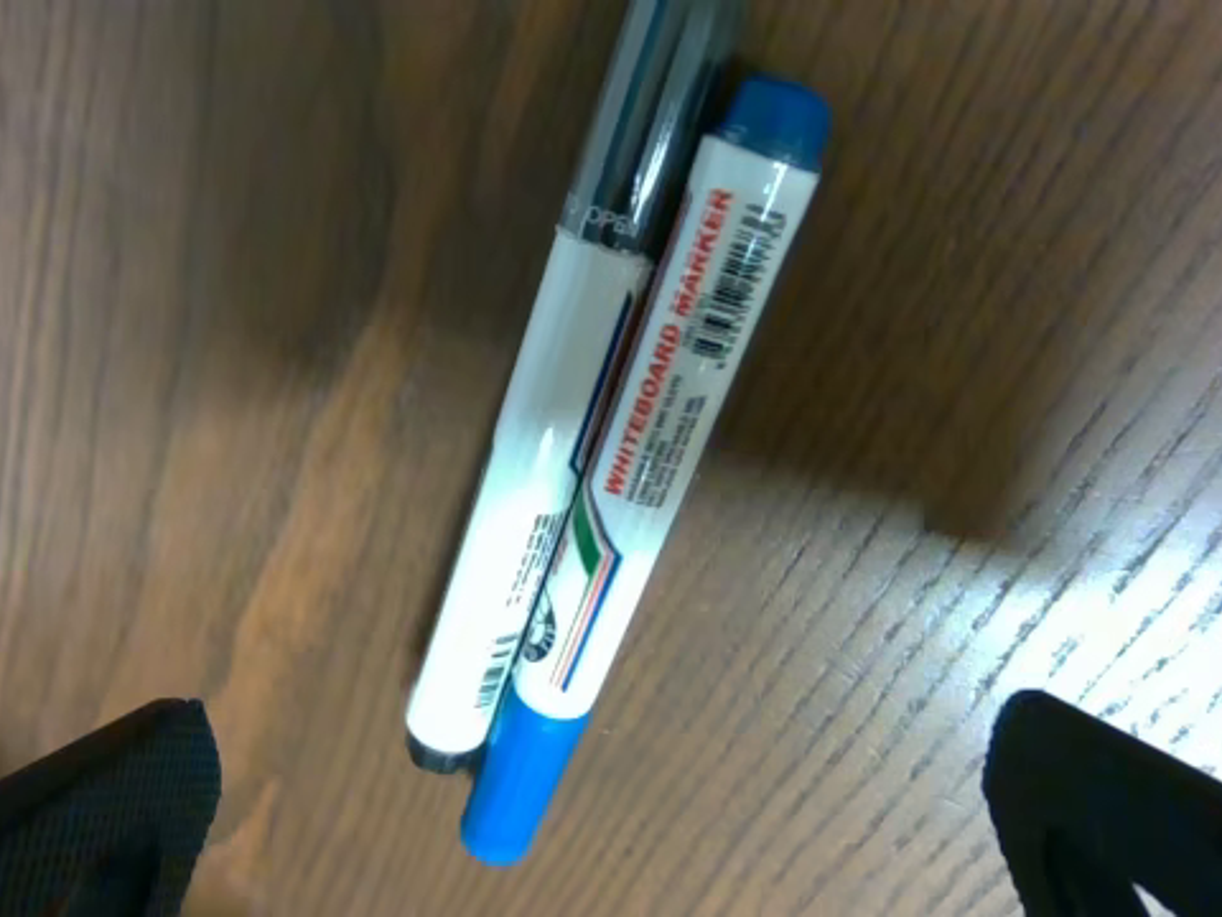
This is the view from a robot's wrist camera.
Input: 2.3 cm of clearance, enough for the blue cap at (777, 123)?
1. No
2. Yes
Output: 2.
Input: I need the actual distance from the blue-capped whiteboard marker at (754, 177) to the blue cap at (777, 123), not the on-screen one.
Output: 0.7 cm
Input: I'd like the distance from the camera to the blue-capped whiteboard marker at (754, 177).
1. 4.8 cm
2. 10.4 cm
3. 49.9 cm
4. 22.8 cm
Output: 2.
